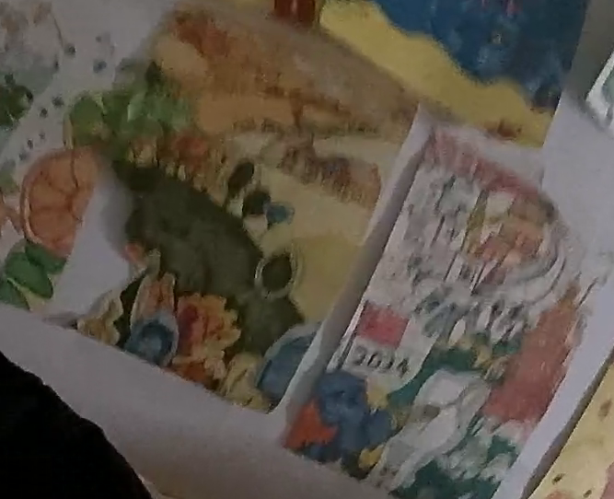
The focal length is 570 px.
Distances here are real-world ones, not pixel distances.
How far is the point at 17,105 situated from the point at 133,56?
0.404 feet

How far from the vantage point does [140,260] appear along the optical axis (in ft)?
1.70

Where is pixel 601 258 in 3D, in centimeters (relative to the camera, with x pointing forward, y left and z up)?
(54.4, -31.7, 1.3)

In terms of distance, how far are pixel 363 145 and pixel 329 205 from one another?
66mm

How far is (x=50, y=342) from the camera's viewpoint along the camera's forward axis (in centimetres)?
51.5

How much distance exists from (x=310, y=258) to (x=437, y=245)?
0.409ft

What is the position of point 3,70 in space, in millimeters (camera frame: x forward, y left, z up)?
(484, 280, 197)

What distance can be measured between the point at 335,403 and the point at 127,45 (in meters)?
0.40

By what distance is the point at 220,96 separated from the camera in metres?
0.51

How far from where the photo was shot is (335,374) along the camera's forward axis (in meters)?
0.55

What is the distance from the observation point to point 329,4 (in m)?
0.49

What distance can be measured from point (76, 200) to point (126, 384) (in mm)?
192

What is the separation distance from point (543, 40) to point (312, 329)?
0.39 meters

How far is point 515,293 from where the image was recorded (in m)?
0.55

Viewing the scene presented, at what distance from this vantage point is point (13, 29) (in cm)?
48.1

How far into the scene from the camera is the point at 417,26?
0.50 m

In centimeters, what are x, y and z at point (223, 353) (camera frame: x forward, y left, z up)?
(53.6, 8.2, -10.1)

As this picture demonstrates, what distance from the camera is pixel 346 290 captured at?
535mm
